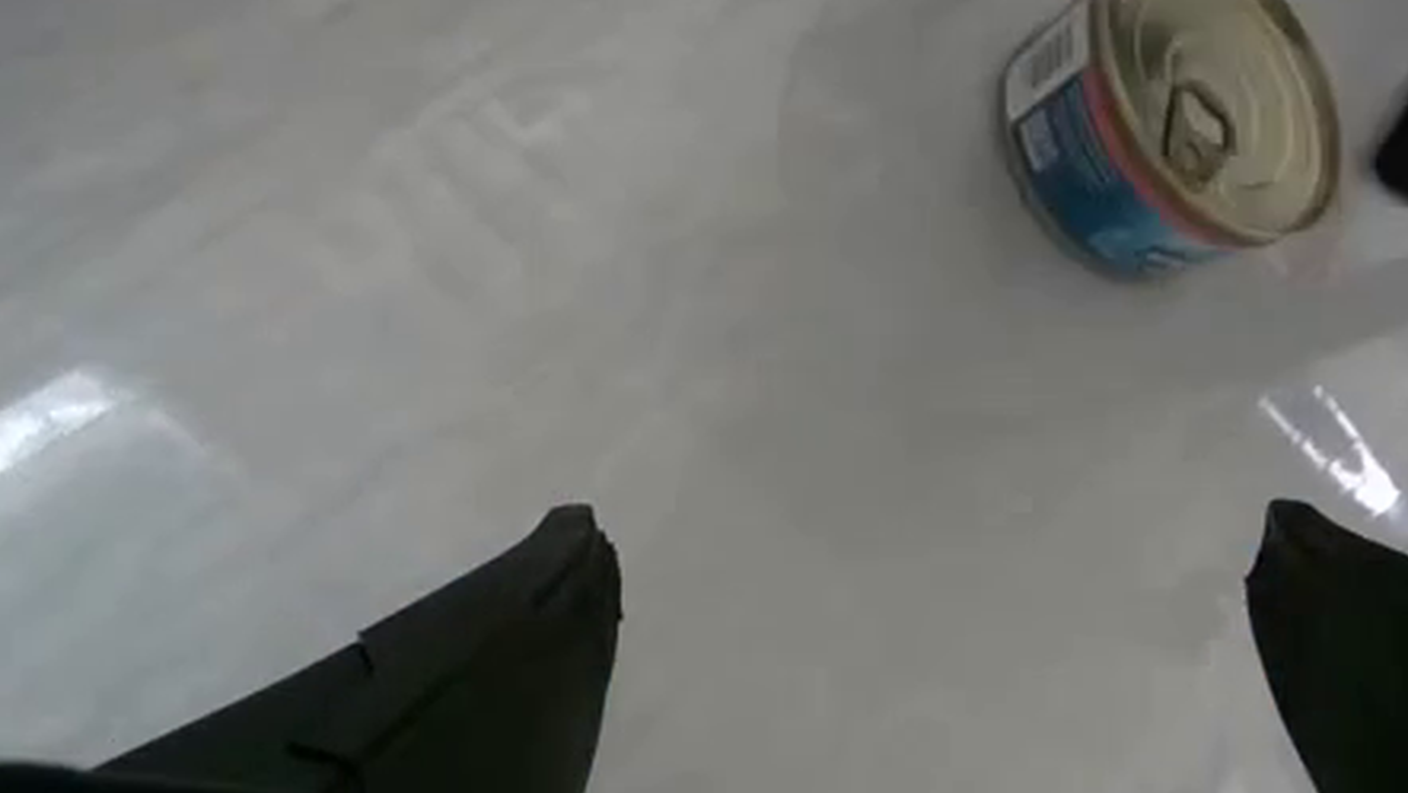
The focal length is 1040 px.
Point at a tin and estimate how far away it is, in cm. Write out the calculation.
Pixel: (1170, 116)
Edge pixels: (1064, 10), (1289, 235)
Apparent size = √((1289 − 1064)² + (235 − 10)²) = 318 px
Physical size ≈ 7.8 cm
Depth = focal length × physical size / apparent size = 1040 × 7.8 / 318 = 25.5 cm
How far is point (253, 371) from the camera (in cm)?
17.0
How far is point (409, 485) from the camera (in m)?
0.177
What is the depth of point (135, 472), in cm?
15.8
